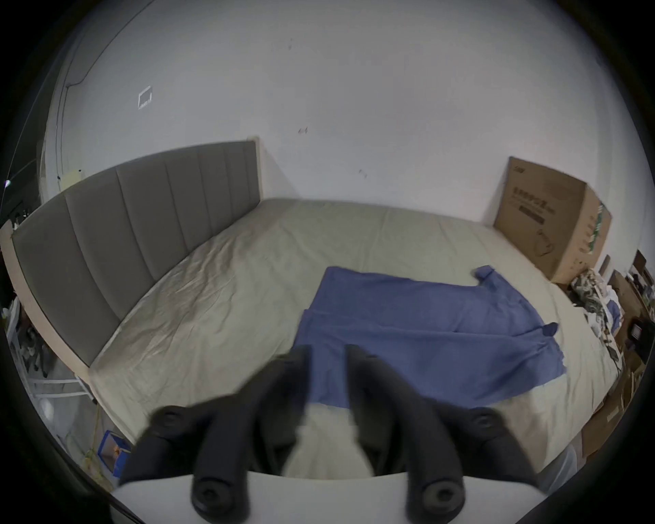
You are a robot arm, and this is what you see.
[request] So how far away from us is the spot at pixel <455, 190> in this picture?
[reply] approximately 36.0 in
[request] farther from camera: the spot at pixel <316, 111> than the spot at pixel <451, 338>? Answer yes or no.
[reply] yes
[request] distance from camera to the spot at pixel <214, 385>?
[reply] approximately 9.1 in
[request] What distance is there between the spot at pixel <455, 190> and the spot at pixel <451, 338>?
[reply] approximately 37.9 in
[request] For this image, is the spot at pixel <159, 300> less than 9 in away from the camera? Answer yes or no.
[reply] no
